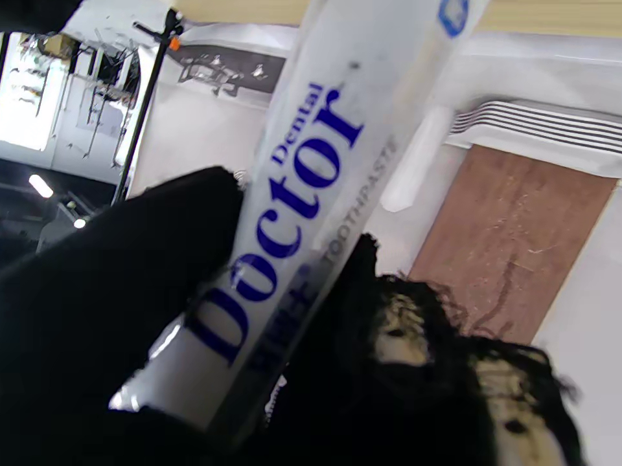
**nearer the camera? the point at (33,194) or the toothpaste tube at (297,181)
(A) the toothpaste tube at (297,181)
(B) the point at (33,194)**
A

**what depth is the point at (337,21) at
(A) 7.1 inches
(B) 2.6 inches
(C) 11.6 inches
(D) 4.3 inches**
B

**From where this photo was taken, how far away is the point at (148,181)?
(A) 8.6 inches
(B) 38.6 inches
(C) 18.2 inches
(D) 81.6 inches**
B

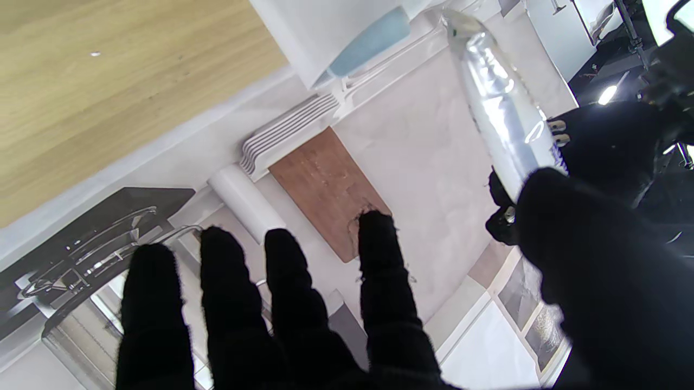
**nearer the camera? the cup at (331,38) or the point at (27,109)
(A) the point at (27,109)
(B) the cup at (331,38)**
B

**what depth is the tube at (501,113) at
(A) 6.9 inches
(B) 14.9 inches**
A

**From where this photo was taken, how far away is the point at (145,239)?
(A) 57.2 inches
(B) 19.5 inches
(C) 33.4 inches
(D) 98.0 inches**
B

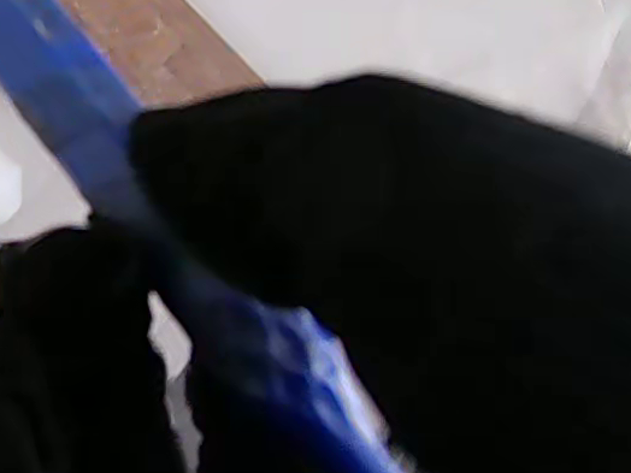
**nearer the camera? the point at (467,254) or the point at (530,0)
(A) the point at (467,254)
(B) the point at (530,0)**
A

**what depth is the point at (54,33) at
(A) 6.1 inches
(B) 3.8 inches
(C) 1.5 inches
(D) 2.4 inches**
B

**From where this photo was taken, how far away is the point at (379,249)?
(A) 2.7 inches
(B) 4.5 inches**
A

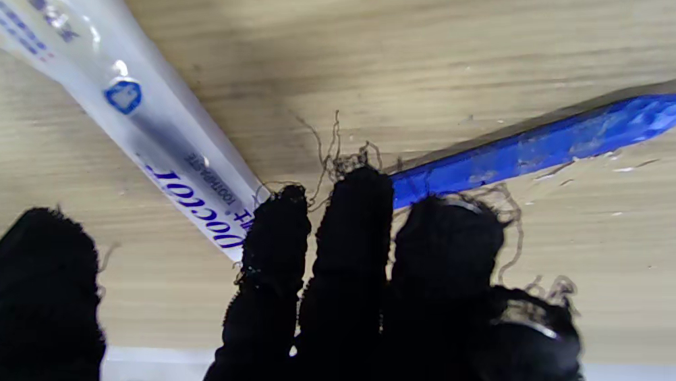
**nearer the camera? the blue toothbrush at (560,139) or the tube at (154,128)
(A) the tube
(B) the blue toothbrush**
A

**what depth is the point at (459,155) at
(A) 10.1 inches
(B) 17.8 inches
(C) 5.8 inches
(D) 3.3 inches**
C

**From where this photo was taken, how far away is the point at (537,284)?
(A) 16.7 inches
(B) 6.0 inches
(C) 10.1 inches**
C

